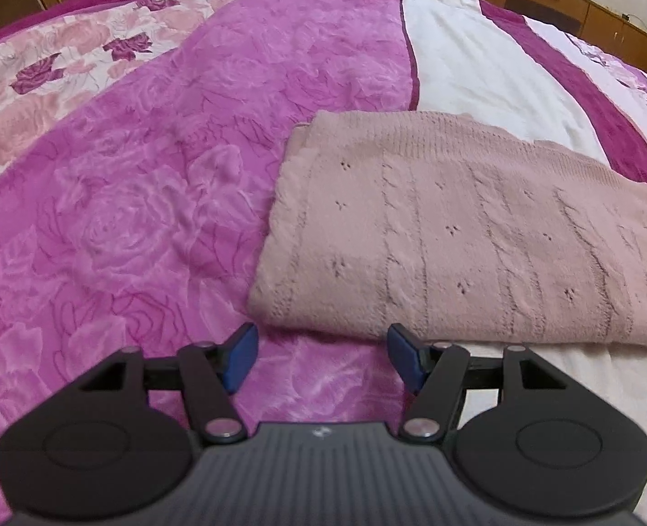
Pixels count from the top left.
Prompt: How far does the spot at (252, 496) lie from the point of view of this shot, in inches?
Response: approximately 1.7 in

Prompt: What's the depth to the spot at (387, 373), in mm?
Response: approximately 159 mm

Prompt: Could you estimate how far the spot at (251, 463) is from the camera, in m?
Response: approximately 0.051 m

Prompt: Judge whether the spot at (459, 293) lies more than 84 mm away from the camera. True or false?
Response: true

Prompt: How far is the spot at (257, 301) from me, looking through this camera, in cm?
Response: approximately 16.0 cm

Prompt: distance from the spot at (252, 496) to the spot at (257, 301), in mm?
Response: approximately 119 mm

